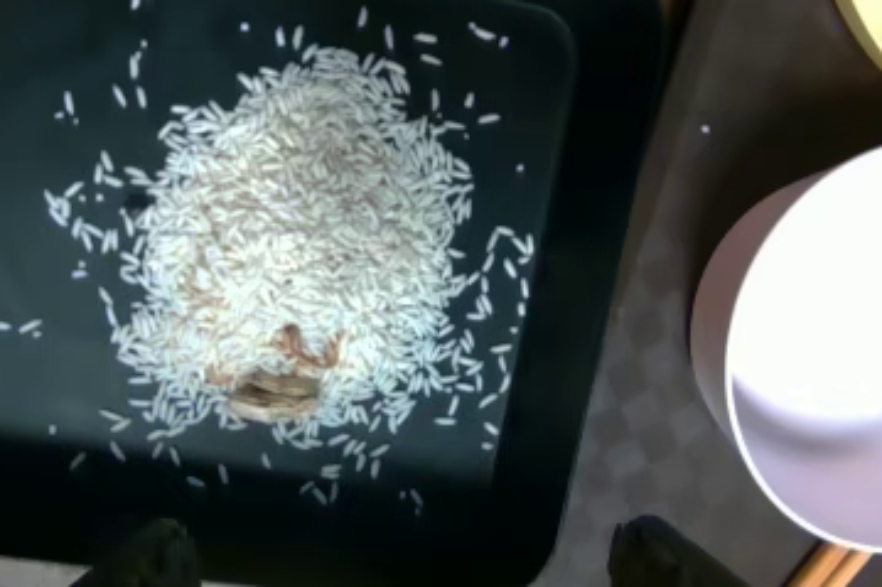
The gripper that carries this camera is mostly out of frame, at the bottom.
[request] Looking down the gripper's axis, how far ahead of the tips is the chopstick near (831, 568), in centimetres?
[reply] approximately 13.4 centimetres
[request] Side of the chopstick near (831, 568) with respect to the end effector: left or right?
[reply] right
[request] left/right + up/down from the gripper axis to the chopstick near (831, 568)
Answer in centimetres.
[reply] 15.1 centimetres right, 14.0 centimetres down
